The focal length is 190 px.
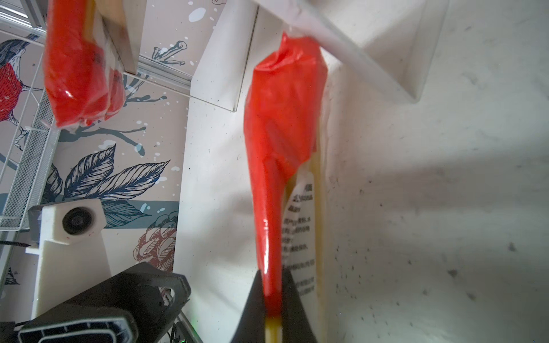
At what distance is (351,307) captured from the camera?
5.29 inches

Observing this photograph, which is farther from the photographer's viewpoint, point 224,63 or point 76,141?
point 76,141

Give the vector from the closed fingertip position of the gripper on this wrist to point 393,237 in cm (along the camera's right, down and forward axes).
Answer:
(7.5, -1.1, 2.4)

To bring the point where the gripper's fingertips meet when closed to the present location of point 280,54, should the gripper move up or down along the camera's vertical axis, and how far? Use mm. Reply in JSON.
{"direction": "up", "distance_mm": 91}

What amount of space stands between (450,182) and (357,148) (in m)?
0.06

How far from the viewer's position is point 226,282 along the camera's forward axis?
29.3 cm

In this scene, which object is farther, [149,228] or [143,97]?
[143,97]

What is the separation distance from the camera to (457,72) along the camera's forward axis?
0.10 meters

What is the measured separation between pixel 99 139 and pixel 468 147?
2.735 feet

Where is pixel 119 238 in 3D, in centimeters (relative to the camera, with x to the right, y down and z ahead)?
(-47.4, 20.0, 59.0)

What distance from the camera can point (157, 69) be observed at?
0.73 metres

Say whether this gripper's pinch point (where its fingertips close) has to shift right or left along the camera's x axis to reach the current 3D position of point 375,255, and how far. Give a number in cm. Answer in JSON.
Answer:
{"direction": "right", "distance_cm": 6.8}

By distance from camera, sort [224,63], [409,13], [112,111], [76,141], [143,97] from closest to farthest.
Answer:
[409,13] → [112,111] → [224,63] → [76,141] → [143,97]

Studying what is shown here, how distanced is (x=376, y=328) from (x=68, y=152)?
81.1 cm

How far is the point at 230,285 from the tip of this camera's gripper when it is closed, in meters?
0.23

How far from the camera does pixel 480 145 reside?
9.3cm

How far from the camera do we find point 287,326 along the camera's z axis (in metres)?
0.06

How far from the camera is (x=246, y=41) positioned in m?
0.35

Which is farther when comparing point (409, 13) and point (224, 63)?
point (224, 63)

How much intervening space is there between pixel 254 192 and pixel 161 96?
84.0 centimetres

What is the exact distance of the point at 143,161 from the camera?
0.67 meters

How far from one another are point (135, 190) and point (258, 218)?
28.59 inches

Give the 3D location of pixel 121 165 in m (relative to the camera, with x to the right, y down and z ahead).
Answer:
(-0.498, -0.008, 0.631)

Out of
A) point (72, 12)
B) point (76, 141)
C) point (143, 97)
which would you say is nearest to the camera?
point (72, 12)

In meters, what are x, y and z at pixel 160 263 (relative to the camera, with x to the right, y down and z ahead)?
(-0.375, 0.294, 0.638)

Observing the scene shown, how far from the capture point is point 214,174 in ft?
1.31

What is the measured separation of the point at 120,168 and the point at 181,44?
0.44 metres
